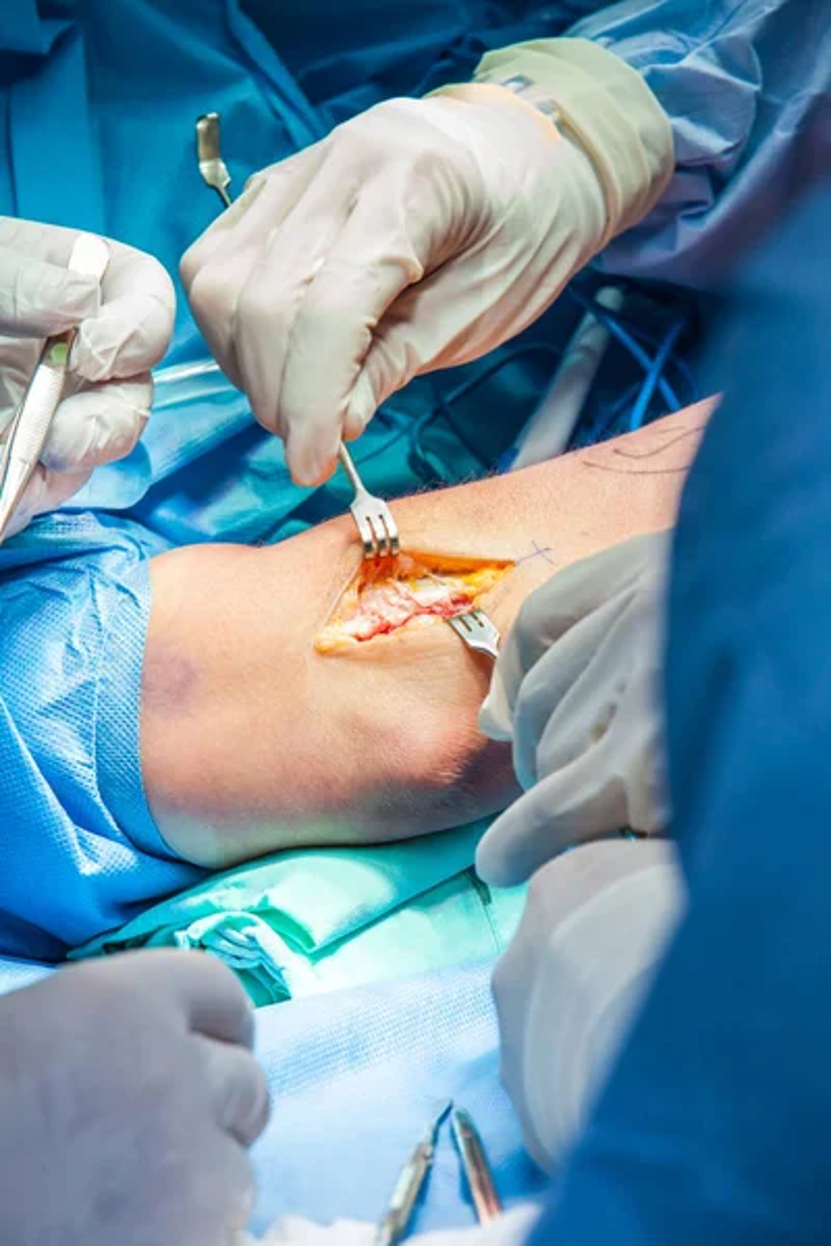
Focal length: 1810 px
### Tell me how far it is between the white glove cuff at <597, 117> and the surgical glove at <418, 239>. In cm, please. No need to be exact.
Around 10 centimeters, point to point.

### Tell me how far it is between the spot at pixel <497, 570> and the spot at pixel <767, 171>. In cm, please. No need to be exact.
Around 18 centimeters, point to point.

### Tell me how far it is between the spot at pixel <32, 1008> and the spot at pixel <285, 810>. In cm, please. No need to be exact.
Around 16 centimeters, point to point.

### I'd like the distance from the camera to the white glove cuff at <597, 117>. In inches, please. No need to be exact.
Depth: 24 inches.

